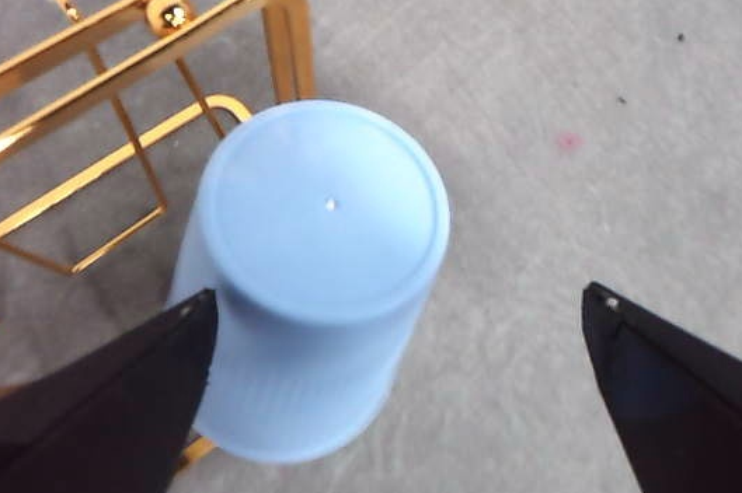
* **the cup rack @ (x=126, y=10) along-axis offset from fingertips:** 1.2 centimetres
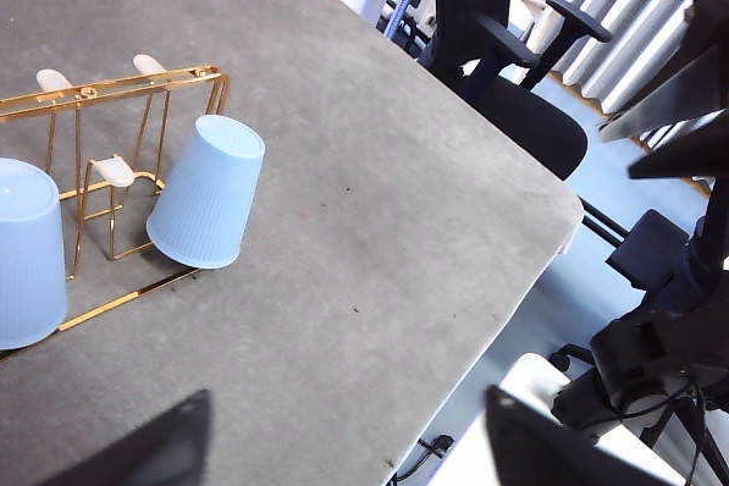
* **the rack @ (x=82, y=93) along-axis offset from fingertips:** 27.0 centimetres
